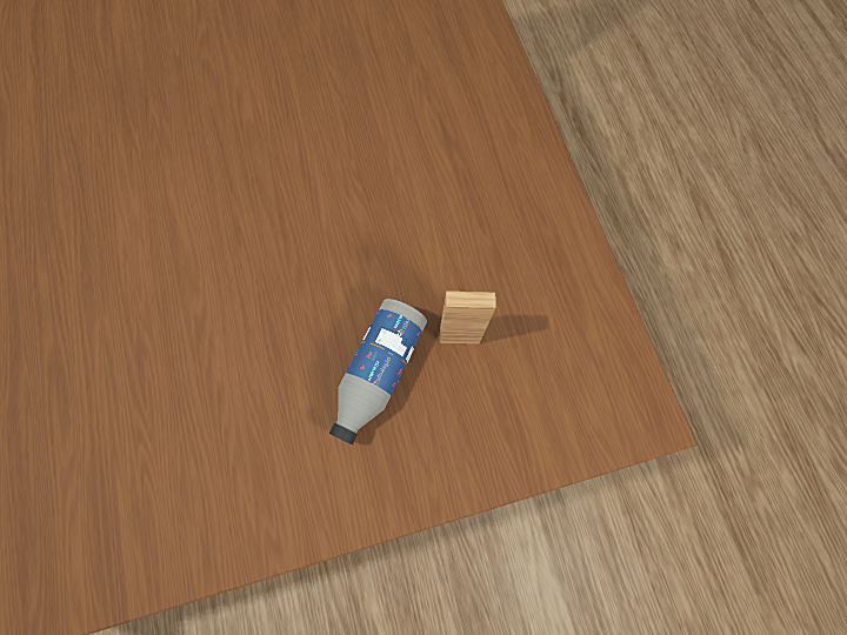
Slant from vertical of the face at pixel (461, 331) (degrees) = 0
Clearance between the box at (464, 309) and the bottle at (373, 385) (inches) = 0.7
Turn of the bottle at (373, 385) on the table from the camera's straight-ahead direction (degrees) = 22
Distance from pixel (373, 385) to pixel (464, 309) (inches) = 5.4
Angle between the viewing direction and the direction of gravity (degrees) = 18
